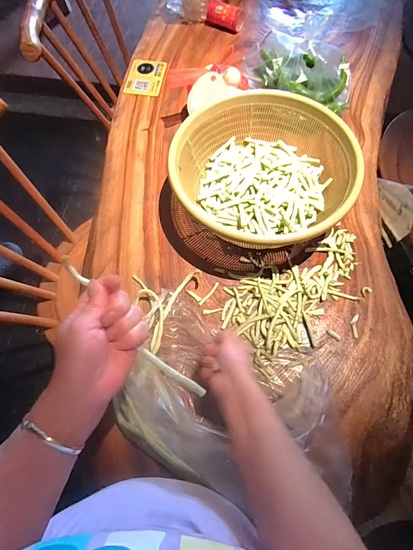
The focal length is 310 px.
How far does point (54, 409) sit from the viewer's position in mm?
261

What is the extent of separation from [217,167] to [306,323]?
0.357 m

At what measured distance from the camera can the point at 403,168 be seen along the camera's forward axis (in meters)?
1.018

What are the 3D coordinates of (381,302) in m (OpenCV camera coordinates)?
(0.308, 0.048, 0.539)

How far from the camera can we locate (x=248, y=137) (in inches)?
25.73

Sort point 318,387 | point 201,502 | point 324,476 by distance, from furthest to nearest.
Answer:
point 318,387
point 324,476
point 201,502

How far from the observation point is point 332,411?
1.485ft

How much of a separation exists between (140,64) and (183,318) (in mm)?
694

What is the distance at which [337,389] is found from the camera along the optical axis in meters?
0.484

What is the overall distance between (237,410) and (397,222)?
675mm

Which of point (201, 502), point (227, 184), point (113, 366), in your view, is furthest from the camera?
point (227, 184)

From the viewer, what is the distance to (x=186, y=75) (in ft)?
2.069

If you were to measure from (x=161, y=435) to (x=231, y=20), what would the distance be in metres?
1.019

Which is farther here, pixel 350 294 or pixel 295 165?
pixel 295 165

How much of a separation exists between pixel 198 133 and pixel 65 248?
1.704ft

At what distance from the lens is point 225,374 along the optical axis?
1.232 feet

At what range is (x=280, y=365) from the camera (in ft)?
1.643

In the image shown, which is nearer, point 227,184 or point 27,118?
point 227,184

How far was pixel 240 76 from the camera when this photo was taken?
2.188 feet

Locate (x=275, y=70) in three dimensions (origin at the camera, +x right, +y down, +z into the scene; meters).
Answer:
(0.145, -0.432, 0.645)

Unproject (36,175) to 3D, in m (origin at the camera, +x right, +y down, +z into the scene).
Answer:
(-0.871, -0.512, 1.563)

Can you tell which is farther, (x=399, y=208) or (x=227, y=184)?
(x=399, y=208)

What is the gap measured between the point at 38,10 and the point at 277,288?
0.931m
